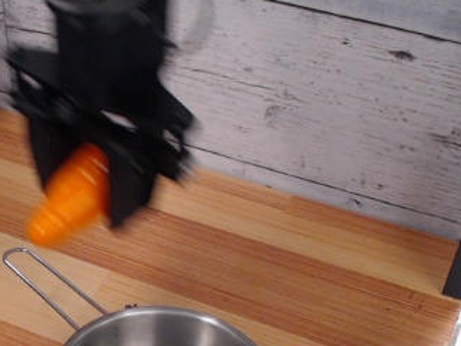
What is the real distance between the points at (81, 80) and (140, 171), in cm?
4.6
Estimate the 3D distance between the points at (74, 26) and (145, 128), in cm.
5.3
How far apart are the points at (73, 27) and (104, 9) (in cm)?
2.2
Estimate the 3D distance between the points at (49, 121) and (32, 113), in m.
0.009
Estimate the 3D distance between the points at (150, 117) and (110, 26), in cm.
4.1
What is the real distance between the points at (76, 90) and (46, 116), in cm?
2.7
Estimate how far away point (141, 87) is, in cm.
38.1
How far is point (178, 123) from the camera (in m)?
0.361
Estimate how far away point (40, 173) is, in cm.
41.8
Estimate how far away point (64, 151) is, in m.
0.416
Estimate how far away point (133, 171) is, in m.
0.377
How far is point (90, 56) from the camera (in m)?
0.356
